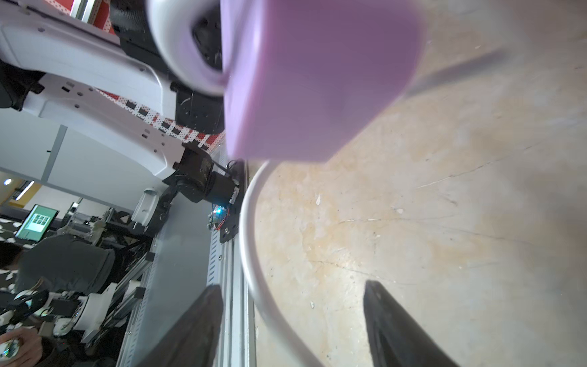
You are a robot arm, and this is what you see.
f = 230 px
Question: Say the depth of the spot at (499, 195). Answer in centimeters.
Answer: Approx. 18.8 cm

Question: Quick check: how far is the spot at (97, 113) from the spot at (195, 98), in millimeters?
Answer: Approx. 176 mm

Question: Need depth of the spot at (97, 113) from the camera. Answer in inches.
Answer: Approx. 12.6 in

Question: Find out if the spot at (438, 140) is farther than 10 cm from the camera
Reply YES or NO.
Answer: YES

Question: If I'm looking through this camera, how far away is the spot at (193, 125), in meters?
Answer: Approx. 0.302 m

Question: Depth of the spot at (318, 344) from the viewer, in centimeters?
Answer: Approx. 24.7 cm

